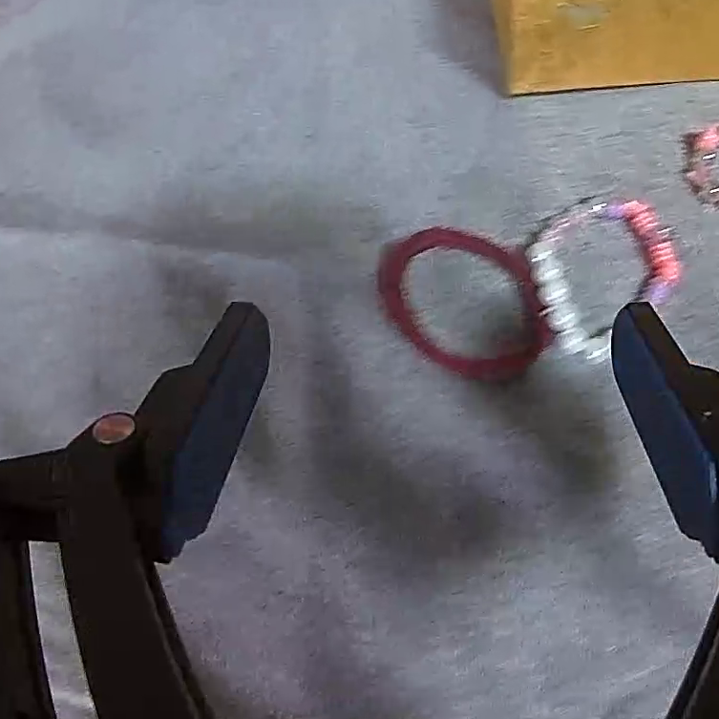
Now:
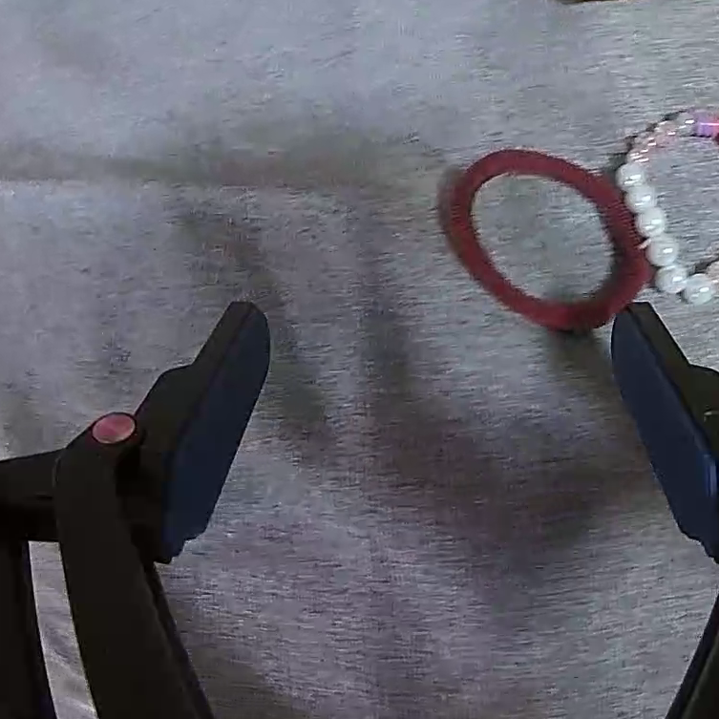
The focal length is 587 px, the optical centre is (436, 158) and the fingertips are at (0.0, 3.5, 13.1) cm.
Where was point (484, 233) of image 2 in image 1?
[414, 297]
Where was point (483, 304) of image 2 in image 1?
[411, 355]
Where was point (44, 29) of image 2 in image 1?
[42, 86]
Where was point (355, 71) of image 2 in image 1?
[318, 148]
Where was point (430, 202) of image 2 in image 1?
[371, 269]
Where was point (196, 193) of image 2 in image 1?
[173, 250]
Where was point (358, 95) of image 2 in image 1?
[319, 170]
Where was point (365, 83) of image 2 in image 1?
[326, 159]
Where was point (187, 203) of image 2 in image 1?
[165, 259]
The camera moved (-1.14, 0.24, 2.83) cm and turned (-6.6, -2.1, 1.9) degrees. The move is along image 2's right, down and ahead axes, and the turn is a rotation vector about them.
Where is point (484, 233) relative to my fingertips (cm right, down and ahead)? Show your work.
Same point in image 1: (414, 297)
Lens distortion: small
Without the rotation = (414, 297) rotated by (6.6, 2.1, -1.9) degrees = (439, 227)
Parallax in x = 439 - 484 = -45 px
Pixels from centre = 439 - 436 = 3 px
Depth = (focal length * move right - pixels from centre * move ahead) / parallax = (587 * (-1.14) - 3 * 2.83) / (-45) = (-669.18 - 8.49) / (-45) = -677.67 / (-45) = 15.1 cm
Right of the camera = (x - centre x) * depth / focal length = (484 - 436) * 15.1 / 587 = 1.2 cm
Down from the camera = (y - centre y) * depth / focal length = (233 - 158) * 15.1 / 587 = 1.9 cm
Offset = (right, down, depth) - fingertips = (1.2, 1.9, 15.1) - (0.0, 3.5, 13.1) = (1.2, -1.6, 2.0) cm
Would closing now pinch that exact spot? no
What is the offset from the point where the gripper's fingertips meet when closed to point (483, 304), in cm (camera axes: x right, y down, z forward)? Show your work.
Same point in image 1: (411, 355)
Lens distortion: small
Without the rotation = (411, 355) rotated by (6.6, 2.1, -1.9) degrees = (438, 282)
Parallax in x = 438 - 483 = -45 px
Pixels from centre = 438 - 436 = 2 px
Depth = (focal length * move right - pixels from centre * move ahead) / parallax = (587 * (-1.14) - 2 * 2.83) / (-45) = (-669.18 - 5.66) / (-45) = -674.84 / (-45) = 15.0 cm
Right of the camera = (x - centre x) * depth / focal length = (483 - 436) * 15.0 / 587 = 1.2 cm
Down from the camera = (y - centre y) * depth / focal length = (304 - 158) * 15.0 / 587 = 3.7 cm
Offset = (right, down, depth) - fingertips = (1.2, 3.7, 15.0) - (0.0, 3.5, 13.1) = (1.2, 0.2, 1.9) cm
Would closing now pinch that exact spot? no
